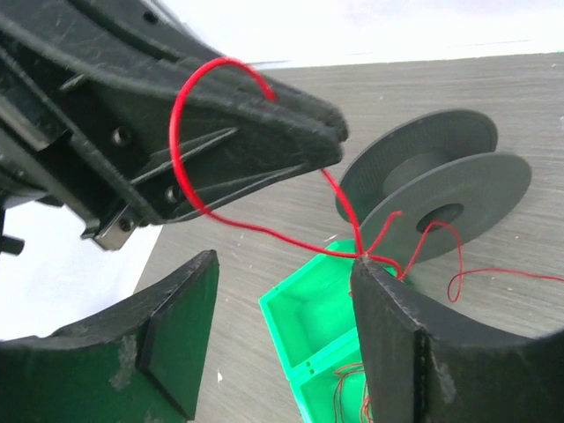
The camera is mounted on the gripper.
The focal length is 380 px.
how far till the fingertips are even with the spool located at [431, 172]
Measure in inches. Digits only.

6.5

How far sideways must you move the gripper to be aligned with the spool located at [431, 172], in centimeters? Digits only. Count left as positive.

-13.0

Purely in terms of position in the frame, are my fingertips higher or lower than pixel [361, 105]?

lower

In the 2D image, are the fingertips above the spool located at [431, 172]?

no

